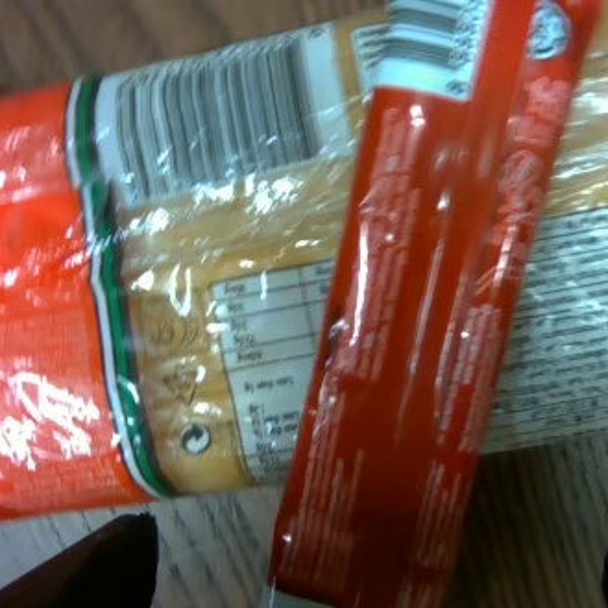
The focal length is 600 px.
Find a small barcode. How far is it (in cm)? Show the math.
Pixel: (215, 111)
Edge pixels: (120, 141), (310, 94)
Span in the image = sqrt((310 - 120)^2 + (141 - 94)^2) = 196 px
Real span: about 3.4 cm
Depth = focal length * real span / span in the image = 600 * 3.4 / 196 = 10.4 cm
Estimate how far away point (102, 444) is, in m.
0.105
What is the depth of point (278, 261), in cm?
10.0
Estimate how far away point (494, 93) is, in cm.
8.3
